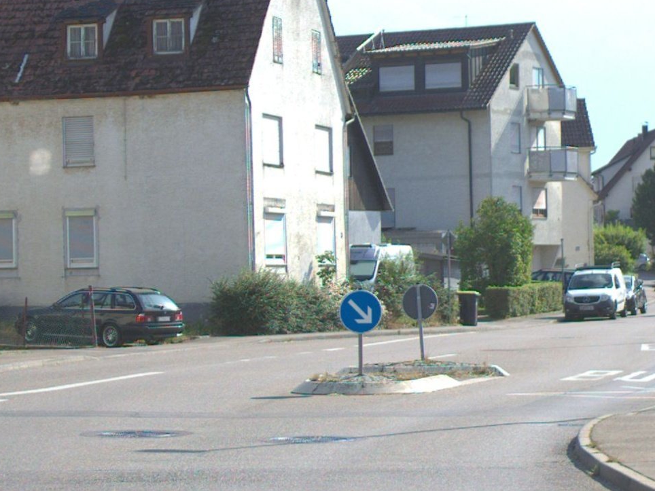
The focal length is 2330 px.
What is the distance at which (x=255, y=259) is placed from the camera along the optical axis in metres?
63.1

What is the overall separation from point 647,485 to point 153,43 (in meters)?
49.2

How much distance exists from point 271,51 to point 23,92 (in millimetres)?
7195

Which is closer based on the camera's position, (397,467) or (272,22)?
(397,467)

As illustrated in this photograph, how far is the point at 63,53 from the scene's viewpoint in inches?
2563

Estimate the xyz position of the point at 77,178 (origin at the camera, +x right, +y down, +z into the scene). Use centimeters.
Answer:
(-693, -184, 6454)

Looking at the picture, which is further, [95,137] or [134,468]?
[95,137]

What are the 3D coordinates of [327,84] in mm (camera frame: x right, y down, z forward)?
(-6, -4698, 68493)

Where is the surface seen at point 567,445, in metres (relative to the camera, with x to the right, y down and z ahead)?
(2.16, 1.79, 20.96)

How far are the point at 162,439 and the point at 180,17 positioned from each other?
142ft

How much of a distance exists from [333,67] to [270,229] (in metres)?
8.04

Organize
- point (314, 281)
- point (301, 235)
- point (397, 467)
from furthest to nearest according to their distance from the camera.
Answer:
1. point (301, 235)
2. point (314, 281)
3. point (397, 467)

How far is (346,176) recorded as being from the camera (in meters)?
70.3

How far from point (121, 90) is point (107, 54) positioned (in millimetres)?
1207

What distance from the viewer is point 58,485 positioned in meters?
16.5

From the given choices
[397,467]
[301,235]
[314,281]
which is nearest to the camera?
[397,467]

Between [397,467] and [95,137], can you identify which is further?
[95,137]

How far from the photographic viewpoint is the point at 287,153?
212 feet

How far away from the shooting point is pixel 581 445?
2089cm

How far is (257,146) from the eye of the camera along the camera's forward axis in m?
63.1

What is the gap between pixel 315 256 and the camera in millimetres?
66908

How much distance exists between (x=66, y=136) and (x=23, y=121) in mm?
1332

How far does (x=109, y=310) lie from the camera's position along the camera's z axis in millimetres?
52149
